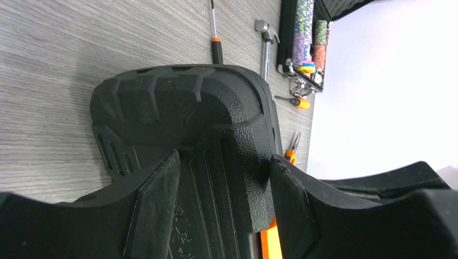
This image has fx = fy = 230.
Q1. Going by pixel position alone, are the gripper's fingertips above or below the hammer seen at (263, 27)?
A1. In the 2D image, the gripper's fingertips are below the hammer seen at (263, 27).

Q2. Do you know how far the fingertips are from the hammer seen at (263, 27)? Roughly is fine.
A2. Close to 0.33 meters.

